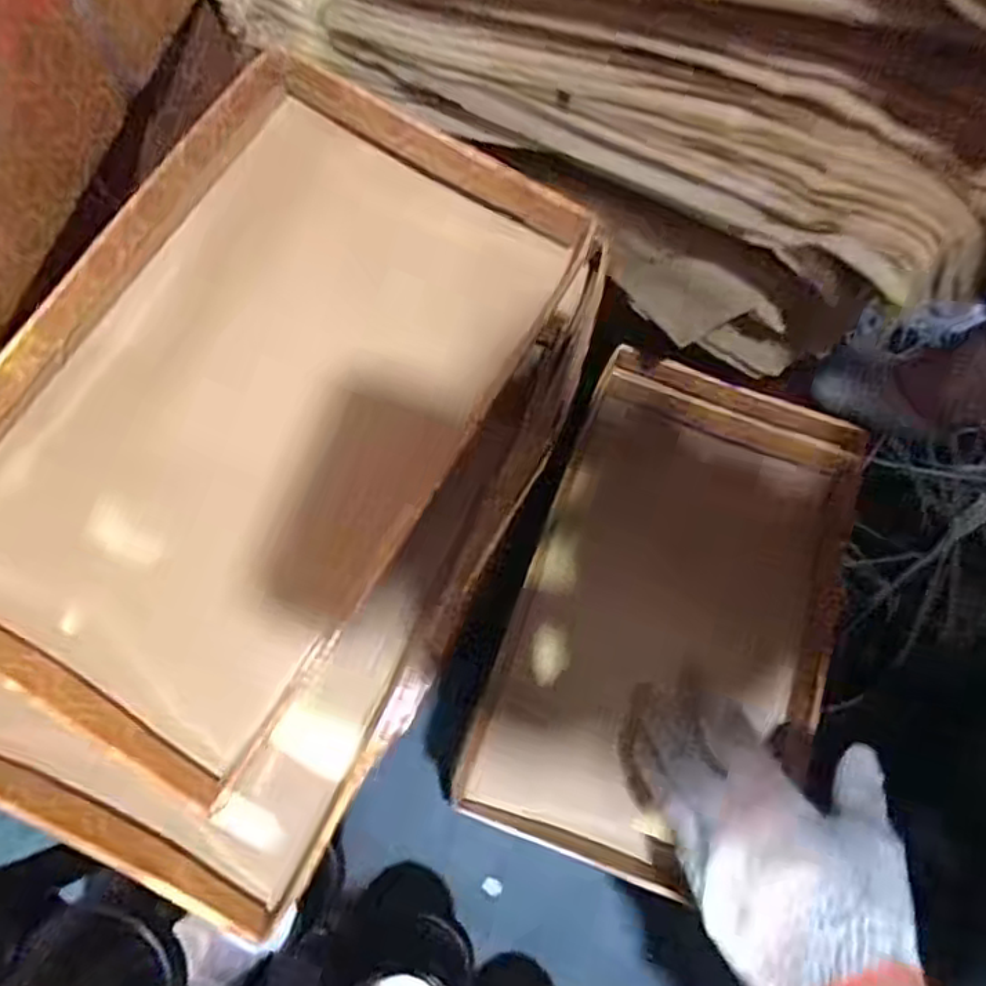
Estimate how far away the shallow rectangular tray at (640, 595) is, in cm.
58.8
